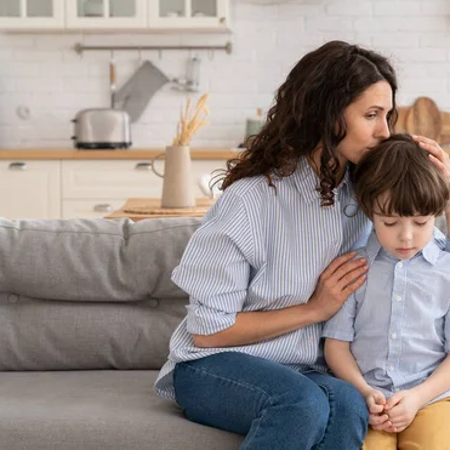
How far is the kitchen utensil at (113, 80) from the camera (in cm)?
606.6
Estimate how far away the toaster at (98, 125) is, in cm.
571.5
